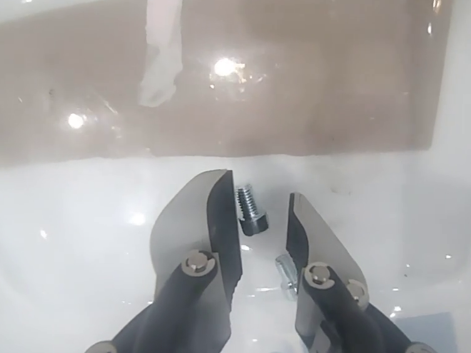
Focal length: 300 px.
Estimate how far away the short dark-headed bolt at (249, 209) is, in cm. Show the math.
Physical span ~ 2.1 cm
Edges: (242, 186), (257, 233)
Span in the image = sqrt((257 - 242)**2 + (233 - 186)**2) = 49 px
Depth = focal length * physical span / span in the image = 300 * 2.1 / 49 = 12.9 cm
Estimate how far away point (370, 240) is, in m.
0.138
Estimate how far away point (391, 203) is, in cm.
12.8
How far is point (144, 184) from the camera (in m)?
0.141
